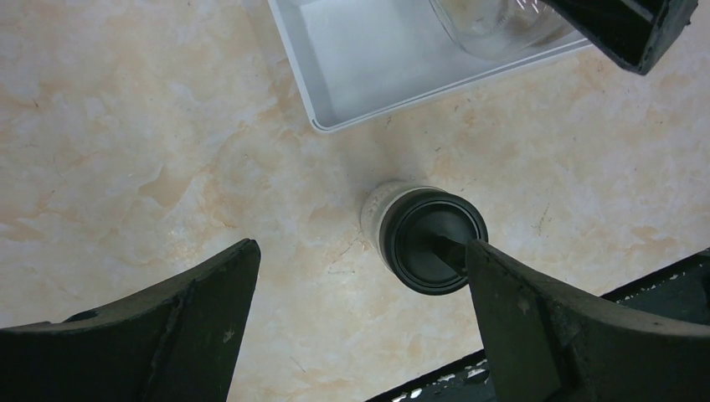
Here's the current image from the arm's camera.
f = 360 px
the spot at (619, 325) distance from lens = 2.6 inches
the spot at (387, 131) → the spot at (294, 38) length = 4.2 inches
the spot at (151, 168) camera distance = 11.3 inches
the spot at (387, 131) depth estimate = 12.2 inches
